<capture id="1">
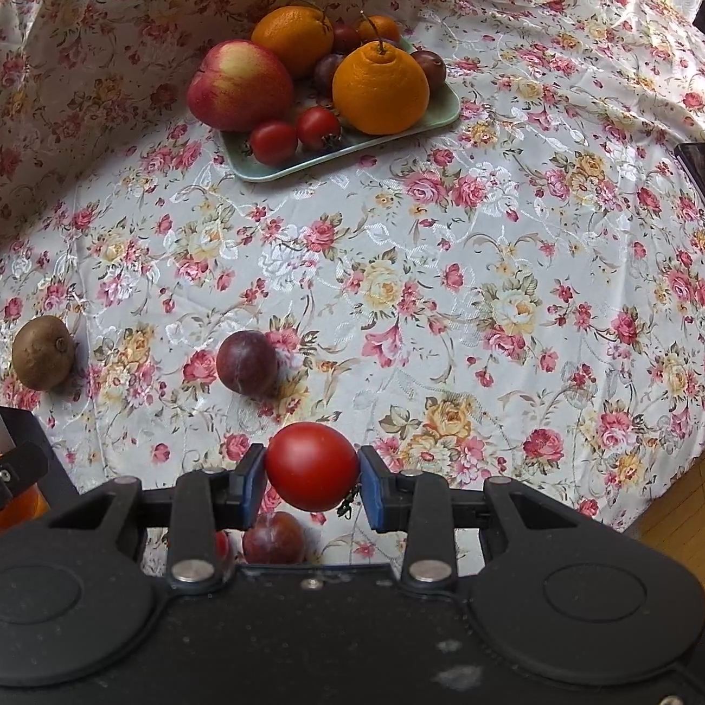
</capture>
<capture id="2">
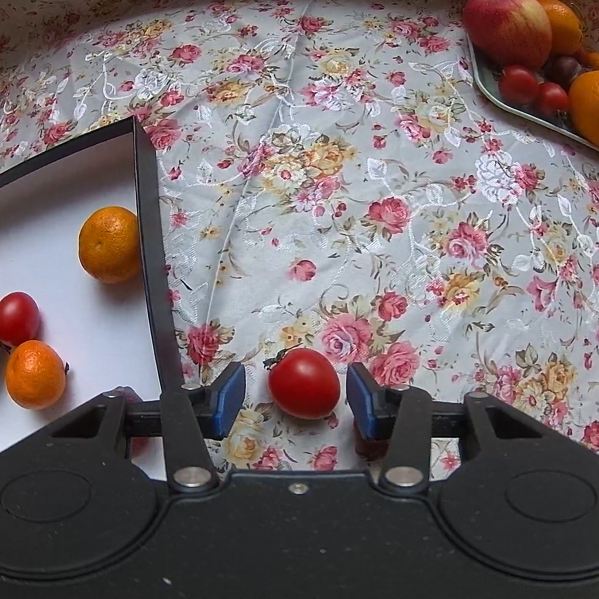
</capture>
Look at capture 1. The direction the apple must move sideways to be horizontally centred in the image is right.
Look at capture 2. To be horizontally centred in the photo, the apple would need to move left.
